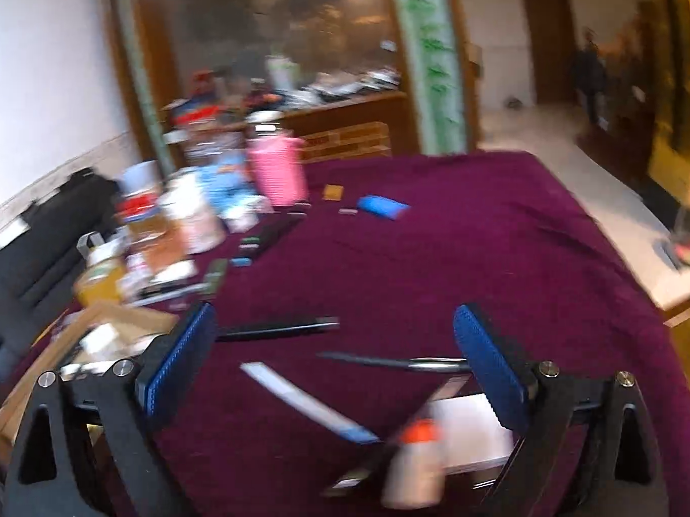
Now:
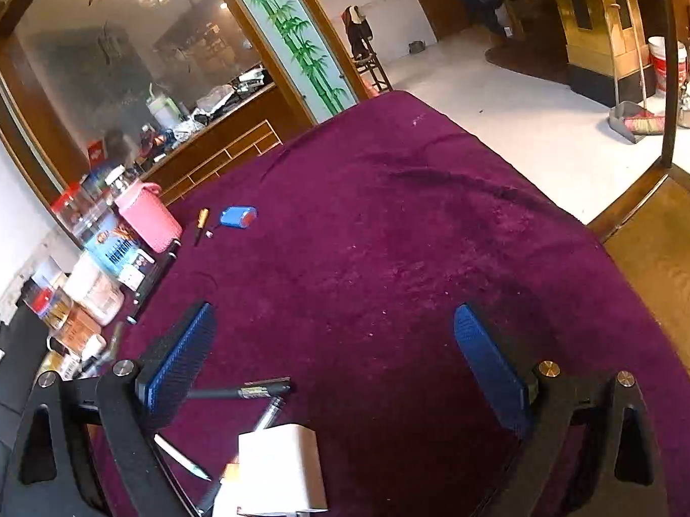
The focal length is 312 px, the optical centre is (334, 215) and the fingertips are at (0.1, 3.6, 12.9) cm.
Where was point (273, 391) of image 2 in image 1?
[453, 367]
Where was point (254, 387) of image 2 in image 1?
[429, 362]
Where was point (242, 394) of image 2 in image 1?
[412, 366]
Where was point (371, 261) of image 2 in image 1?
[523, 290]
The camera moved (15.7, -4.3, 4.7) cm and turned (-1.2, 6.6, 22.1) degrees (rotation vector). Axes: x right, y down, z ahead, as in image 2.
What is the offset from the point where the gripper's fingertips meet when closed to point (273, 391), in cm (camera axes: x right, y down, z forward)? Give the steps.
Same point in image 1: (453, 367)
Lens distortion: too large to triangulate
Depth ~ 19.6 cm
Right of the camera ~ -4.4 cm
Down from the camera ~ 12.7 cm
From the fingertips = (right, down, depth) - fingertips = (-4.4, 12.7, 19.6) - (0.1, 3.6, 12.9) = (-4.5, 9.1, 6.7) cm
Would the fingertips close on that exact spot? no
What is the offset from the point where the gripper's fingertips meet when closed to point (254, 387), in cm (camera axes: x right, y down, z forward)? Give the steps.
Same point in image 1: (429, 362)
Lens distortion: too large to triangulate
Depth ~ 20.4 cm
Right of the camera ~ -6.0 cm
Down from the camera ~ 13.0 cm
From the fingertips = (right, down, depth) - fingertips = (-6.0, 13.0, 20.4) - (0.1, 3.6, 12.9) = (-6.1, 9.4, 7.5) cm
Would the fingertips close on that exact spot? no
